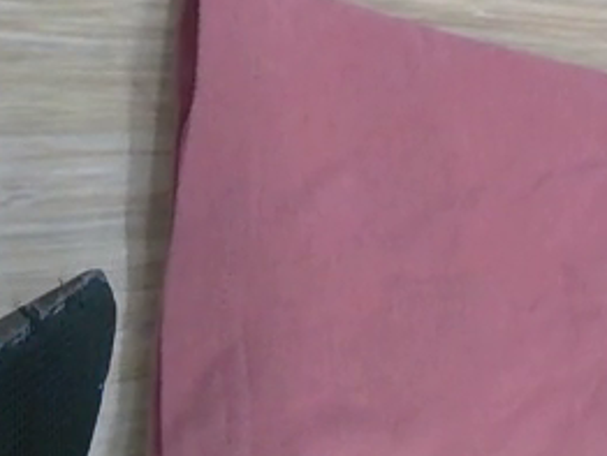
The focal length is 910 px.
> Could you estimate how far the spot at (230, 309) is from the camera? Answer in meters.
It's about 0.234 meters away.
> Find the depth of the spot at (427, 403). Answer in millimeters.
Roughly 271 millimeters from the viewpoint.
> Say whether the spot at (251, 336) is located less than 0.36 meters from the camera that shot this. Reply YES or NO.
YES
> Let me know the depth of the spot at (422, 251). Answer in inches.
Close to 10.7 inches.
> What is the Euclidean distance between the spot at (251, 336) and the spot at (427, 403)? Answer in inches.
The distance is about 2.5 inches.
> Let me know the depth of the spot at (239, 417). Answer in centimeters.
Around 23.6 centimeters.
